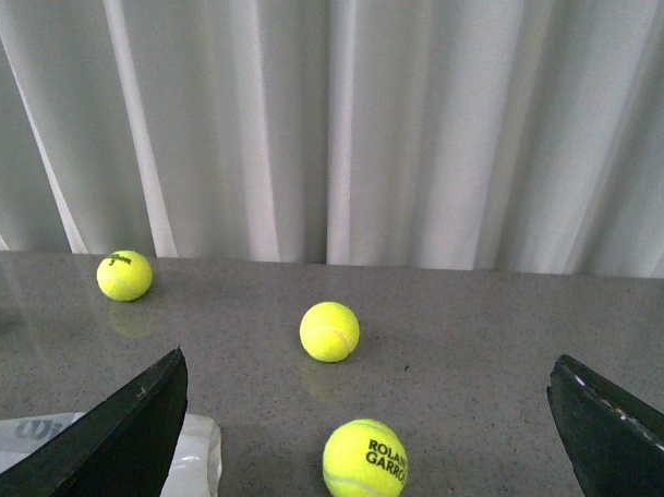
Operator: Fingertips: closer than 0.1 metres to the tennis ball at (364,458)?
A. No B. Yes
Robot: A.
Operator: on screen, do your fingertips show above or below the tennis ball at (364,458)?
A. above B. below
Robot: A.
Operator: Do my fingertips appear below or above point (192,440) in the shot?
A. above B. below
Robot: A.
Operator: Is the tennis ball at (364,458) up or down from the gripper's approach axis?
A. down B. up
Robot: A.
